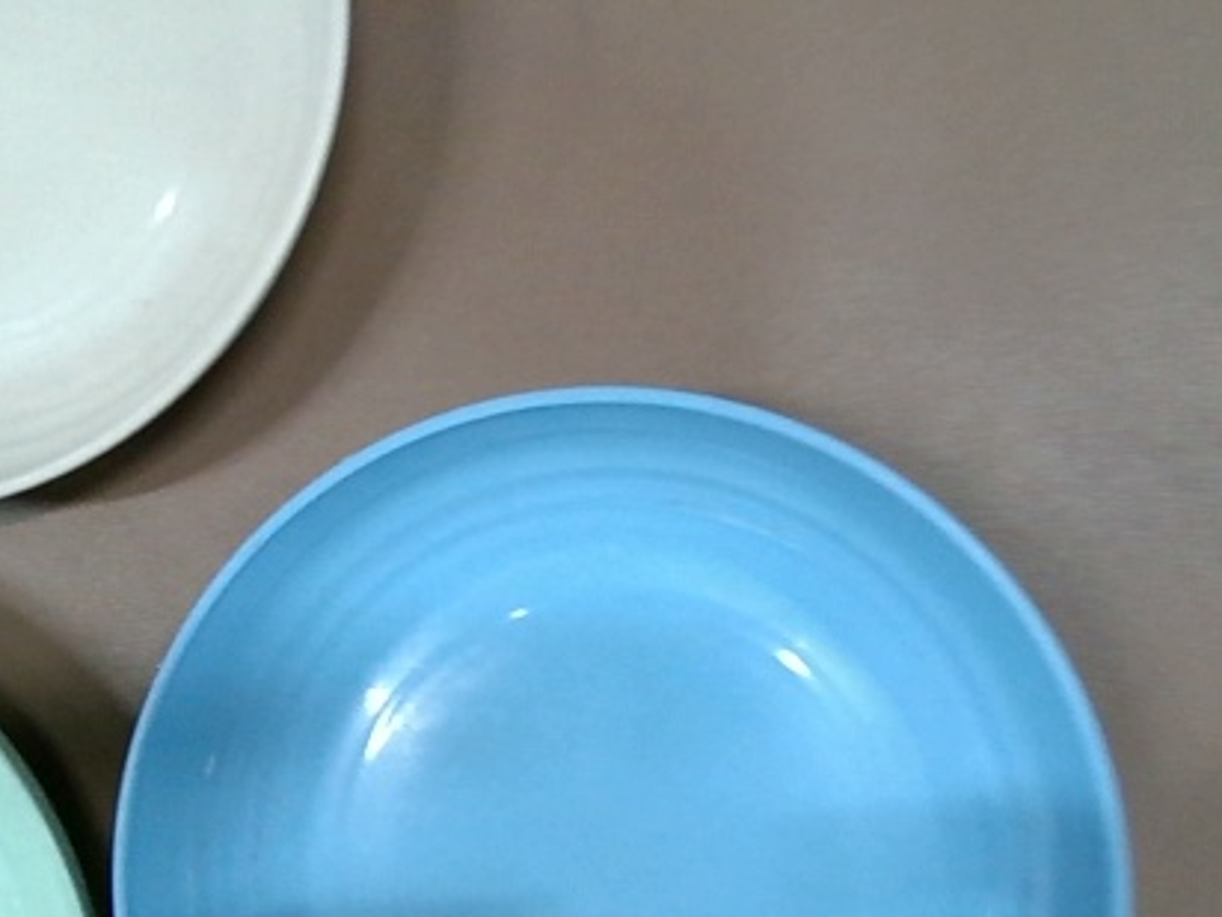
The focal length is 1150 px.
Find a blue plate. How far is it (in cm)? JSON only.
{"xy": [627, 681], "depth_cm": 24.3}
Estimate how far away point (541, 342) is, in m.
0.25
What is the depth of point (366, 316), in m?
0.25
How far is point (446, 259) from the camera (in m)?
0.25
